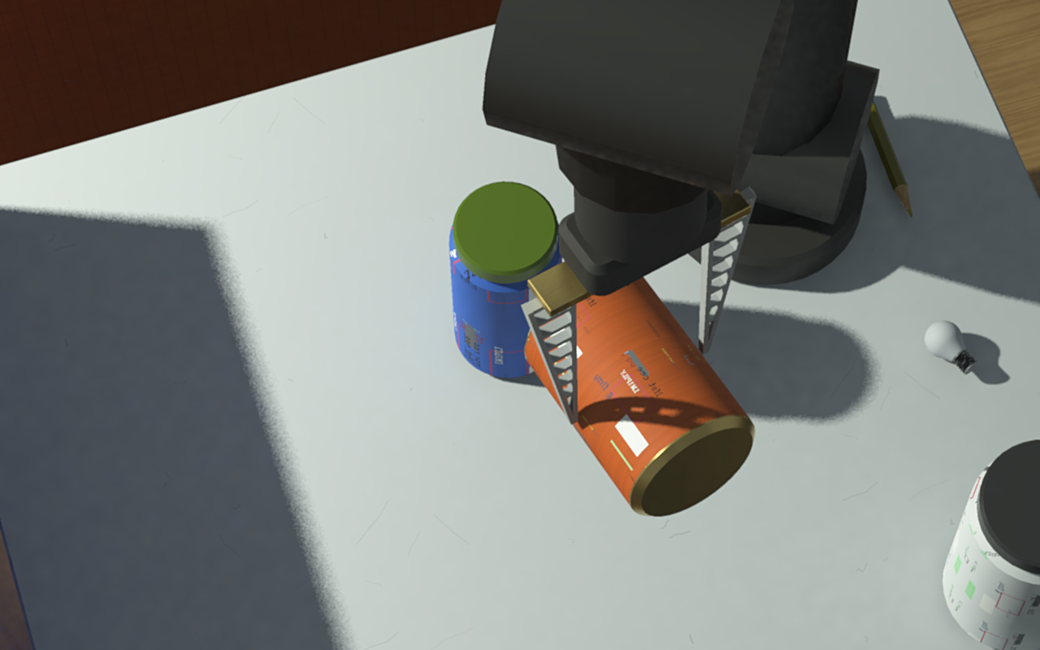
**Quick one: depth of the can @ [651, 403]? Use m.**
1.4 meters or so.

**Does the gap between the lens and the pencil @ [888, 158] exceed 0.8 meters?**
Yes.

**Ranking the jar @ [498, 271] and pixel [726, 165] by distance from the camera, which comes out farther?**
The jar @ [498, 271] is further away.

**Give me the range from the camera to the bulb @ [949, 345]. Use m.**
Close to 1.9 meters.

**What's the camera depth reading for pixel [643, 66]? Use m.**
About 1.2 meters.

**For this image, is pixel [420, 440] less than 3.2 meters away from the camera?**
Yes.

